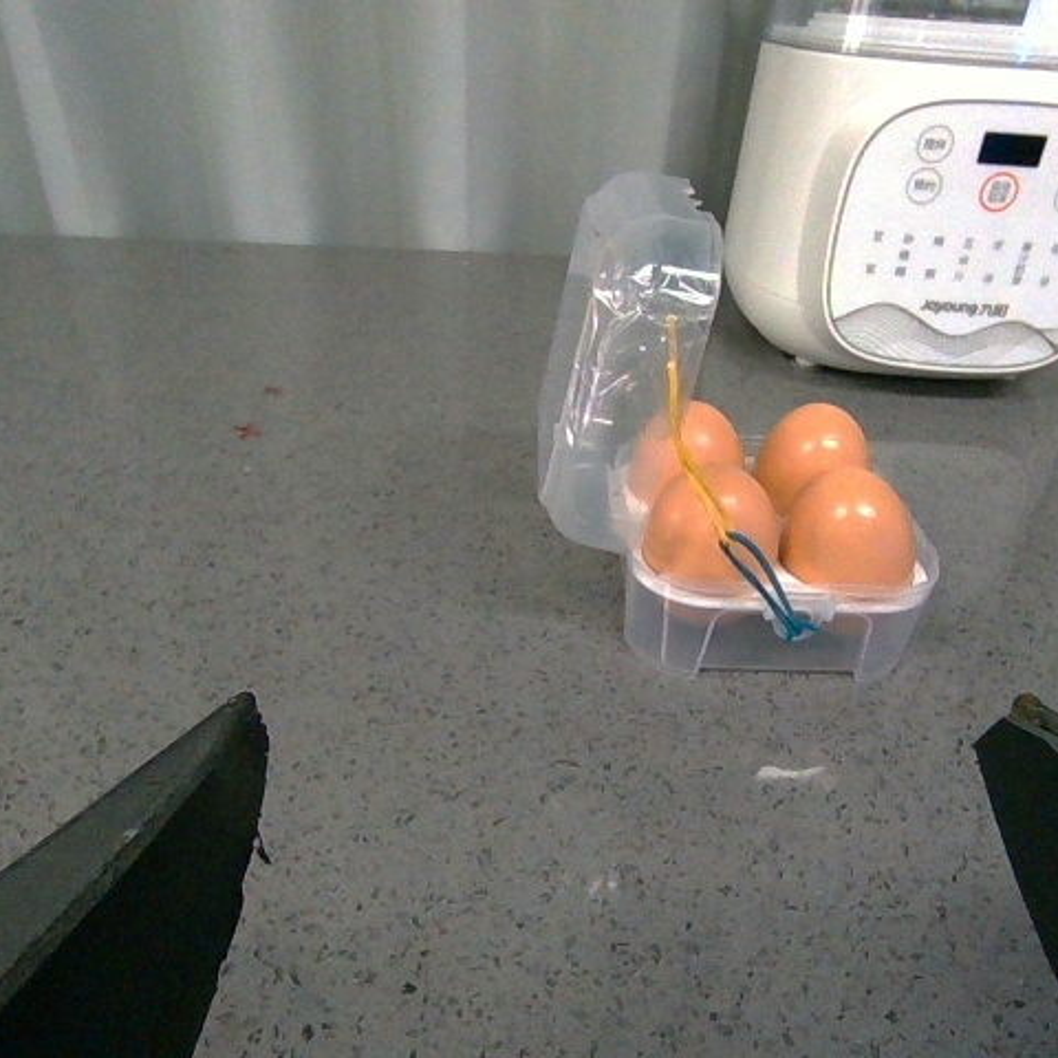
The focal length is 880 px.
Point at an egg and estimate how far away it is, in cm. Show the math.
Pixel: (847, 534)
Edges: (783, 527), (913, 527)
Apparent size = 913 - 783 = 130 px
Real size ~ 3.9 cm
Distance from the camera = focal length * real size / apparent size = 880 * 3.9 / 130 = 26.4 cm
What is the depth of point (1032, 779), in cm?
9.2
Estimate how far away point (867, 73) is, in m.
0.421
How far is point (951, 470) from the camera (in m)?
0.422
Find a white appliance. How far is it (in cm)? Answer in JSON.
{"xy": [940, 188], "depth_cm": 42.4}
